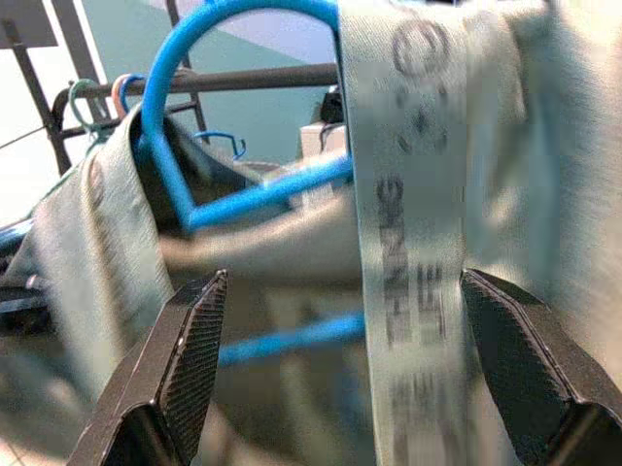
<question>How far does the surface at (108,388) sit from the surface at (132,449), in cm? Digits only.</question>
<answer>1.1</answer>
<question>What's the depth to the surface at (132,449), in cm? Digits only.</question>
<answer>6.6</answer>
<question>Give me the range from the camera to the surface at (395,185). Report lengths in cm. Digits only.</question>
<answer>10.1</answer>
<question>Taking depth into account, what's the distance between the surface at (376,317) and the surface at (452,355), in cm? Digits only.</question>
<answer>2.4</answer>
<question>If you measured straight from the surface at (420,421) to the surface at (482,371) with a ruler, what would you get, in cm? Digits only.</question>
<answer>2.6</answer>
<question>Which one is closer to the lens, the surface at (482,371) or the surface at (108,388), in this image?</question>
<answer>surface at (108,388)</answer>
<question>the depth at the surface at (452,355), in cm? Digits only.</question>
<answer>11.0</answer>
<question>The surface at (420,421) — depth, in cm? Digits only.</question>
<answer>11.3</answer>
